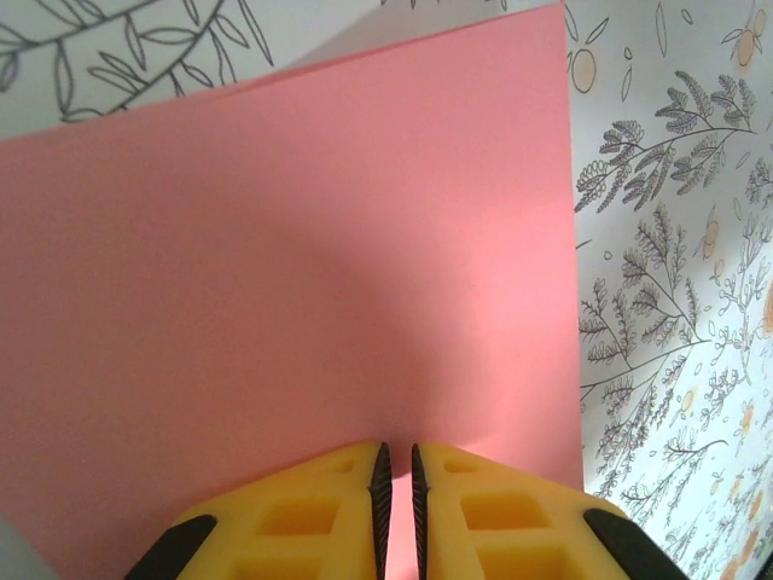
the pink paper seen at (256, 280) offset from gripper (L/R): Left 2.1 cm
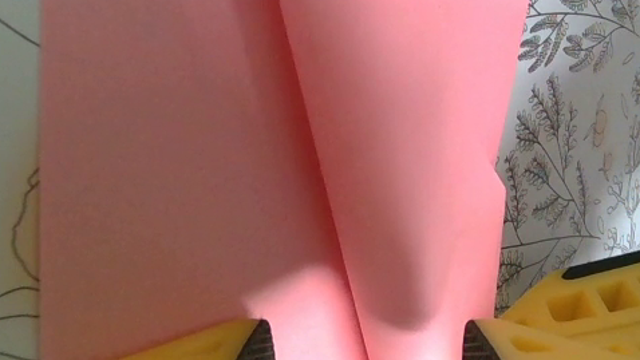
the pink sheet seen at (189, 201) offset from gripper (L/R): Left 2.9 cm
